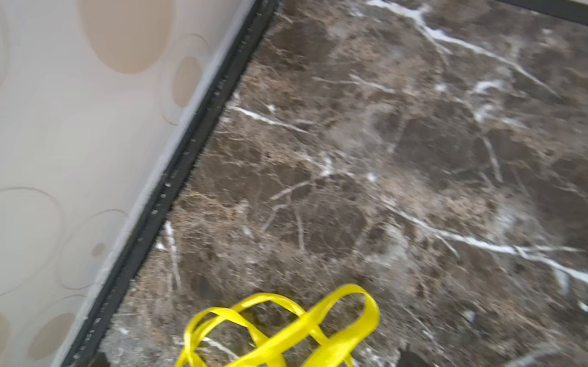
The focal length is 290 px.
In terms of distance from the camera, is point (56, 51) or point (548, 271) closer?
point (56, 51)

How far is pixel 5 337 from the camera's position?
0.237m

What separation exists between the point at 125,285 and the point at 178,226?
0.303ft

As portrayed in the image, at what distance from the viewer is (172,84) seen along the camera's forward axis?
33.0 centimetres

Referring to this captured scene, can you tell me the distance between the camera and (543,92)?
30.5 centimetres

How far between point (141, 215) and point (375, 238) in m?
0.282

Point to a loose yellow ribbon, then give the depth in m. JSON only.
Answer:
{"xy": [270, 350], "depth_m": 0.249}

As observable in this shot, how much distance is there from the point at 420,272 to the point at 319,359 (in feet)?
0.384

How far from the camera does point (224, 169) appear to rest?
309mm

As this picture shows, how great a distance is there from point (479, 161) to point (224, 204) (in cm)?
24.4

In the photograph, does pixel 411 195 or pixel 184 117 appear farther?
pixel 184 117

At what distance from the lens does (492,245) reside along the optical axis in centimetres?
27.7

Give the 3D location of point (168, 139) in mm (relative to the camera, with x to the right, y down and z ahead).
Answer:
(-164, -53, 358)

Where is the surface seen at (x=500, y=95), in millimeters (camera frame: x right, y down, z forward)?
(187, -74, 307)

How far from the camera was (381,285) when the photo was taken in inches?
10.80

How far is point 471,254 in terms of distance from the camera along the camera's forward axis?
0.276m

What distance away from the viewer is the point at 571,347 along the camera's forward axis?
10.10 inches

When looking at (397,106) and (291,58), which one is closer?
(397,106)
